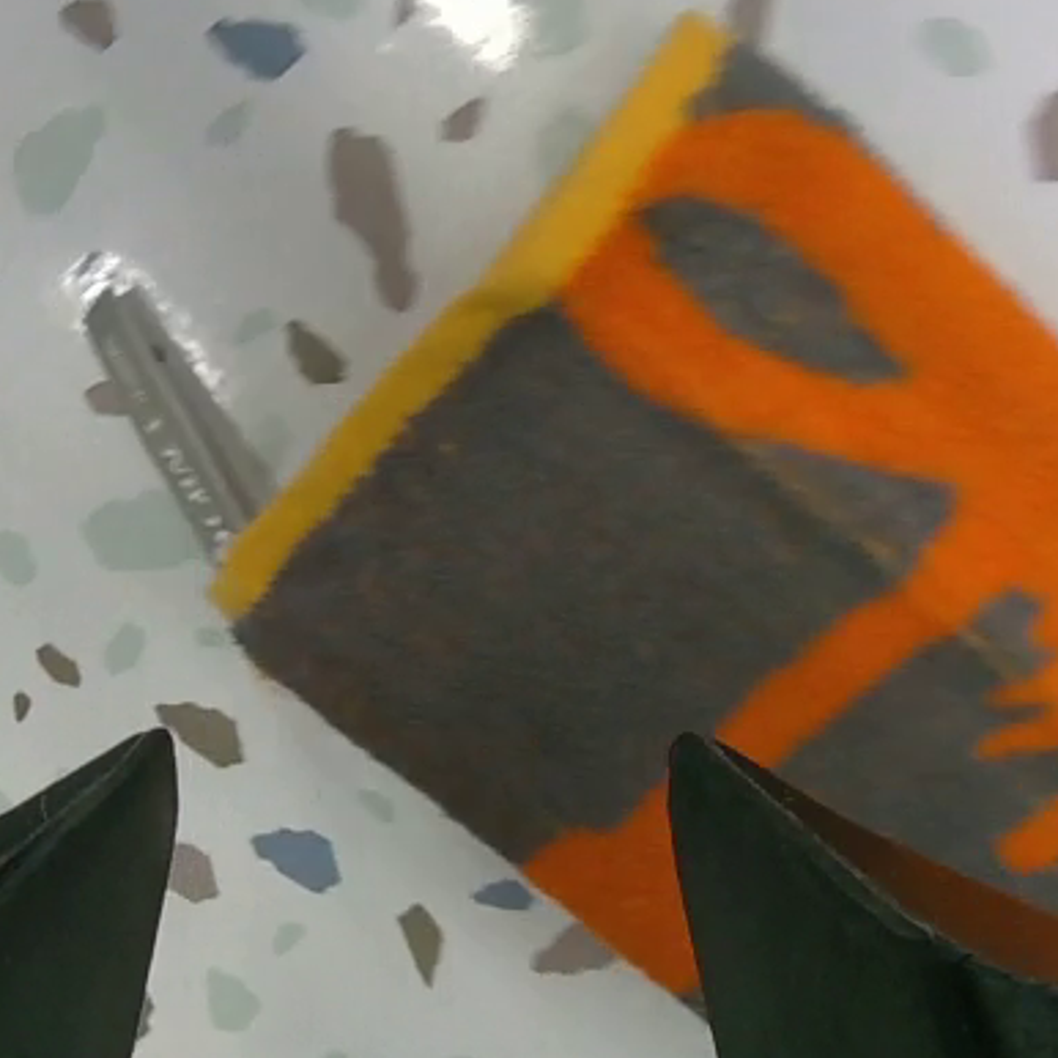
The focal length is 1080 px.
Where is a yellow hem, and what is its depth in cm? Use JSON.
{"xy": [582, 204], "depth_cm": 15.9}
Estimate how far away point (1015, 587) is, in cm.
17.3
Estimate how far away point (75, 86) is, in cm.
18.5
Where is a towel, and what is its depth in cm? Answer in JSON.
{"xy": [741, 464], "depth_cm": 17.3}
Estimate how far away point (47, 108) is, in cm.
18.6
